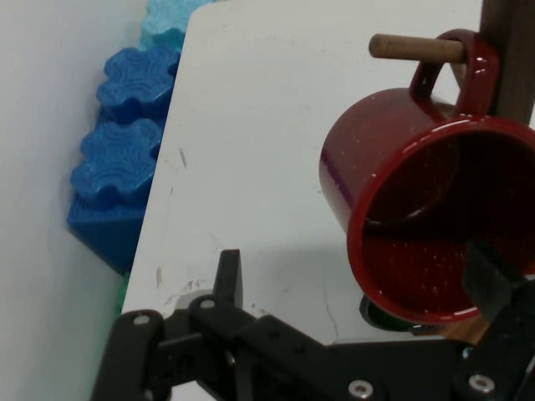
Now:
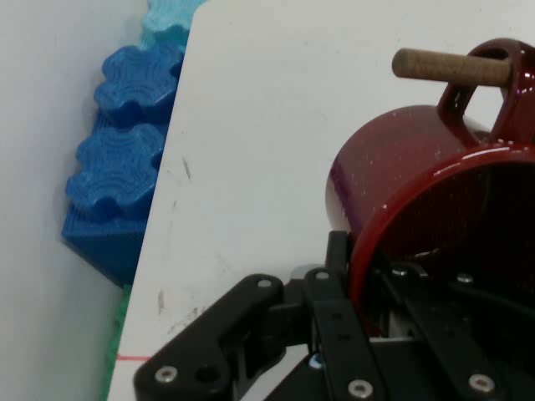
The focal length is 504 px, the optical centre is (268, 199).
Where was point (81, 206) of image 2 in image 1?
[85, 194]
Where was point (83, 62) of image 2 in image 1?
[86, 62]
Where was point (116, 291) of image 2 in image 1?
[117, 277]
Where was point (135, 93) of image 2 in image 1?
[134, 91]
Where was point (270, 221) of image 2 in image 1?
[259, 204]
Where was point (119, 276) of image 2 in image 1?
[119, 263]
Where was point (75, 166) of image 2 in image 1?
[79, 158]
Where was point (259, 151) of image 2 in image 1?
[249, 142]
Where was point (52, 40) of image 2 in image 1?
[58, 41]
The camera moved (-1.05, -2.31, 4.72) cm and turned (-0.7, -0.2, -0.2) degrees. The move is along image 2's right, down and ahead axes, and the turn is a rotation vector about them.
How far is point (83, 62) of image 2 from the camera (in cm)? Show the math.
Same point in image 1: (86, 62)
Lens distortion: small
With the camera's turn undone = (86, 62) rotated by (0.7, 0.2, 0.2) degrees = (88, 55)
Shift in y = 55 − 62 = -7 px, too small to triangulate
Depth ≈ 70.1 cm
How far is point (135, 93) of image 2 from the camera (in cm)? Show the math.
Same point in image 1: (134, 91)
Lens distortion: small
With the camera's turn undone = (134, 91) rotated by (0.7, 0.2, 0.2) degrees = (136, 84)
Shift in y = 84 − 93 = -9 px, too small to triangulate
Depth ≈ 67.1 cm
